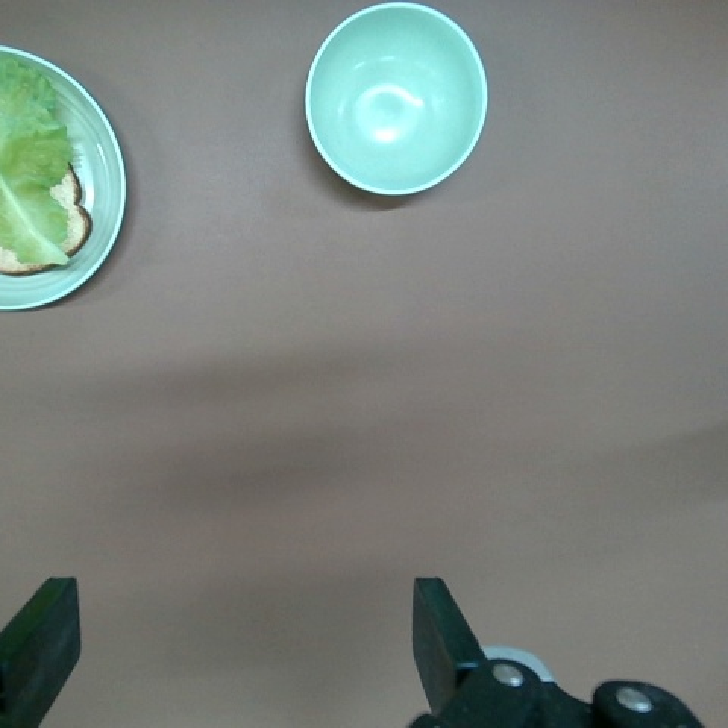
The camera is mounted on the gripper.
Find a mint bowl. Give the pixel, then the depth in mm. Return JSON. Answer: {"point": [396, 99], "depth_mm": 470}
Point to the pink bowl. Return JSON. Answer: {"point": null}
